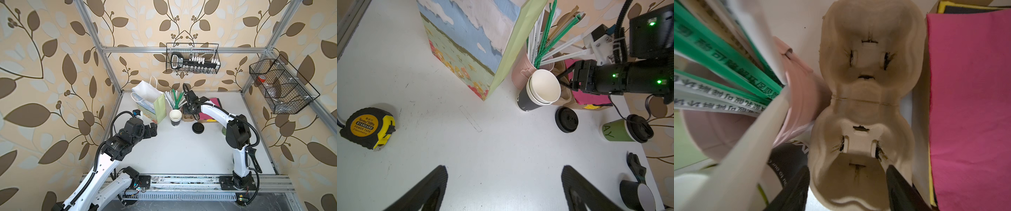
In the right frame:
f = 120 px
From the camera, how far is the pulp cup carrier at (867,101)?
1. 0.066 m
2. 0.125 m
2

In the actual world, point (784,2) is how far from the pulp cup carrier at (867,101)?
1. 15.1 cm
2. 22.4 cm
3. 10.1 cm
2

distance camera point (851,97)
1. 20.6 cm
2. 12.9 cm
2

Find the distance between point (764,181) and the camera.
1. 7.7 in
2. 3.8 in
2

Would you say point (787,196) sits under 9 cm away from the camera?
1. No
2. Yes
2

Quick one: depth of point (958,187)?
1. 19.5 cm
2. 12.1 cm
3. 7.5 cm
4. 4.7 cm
2

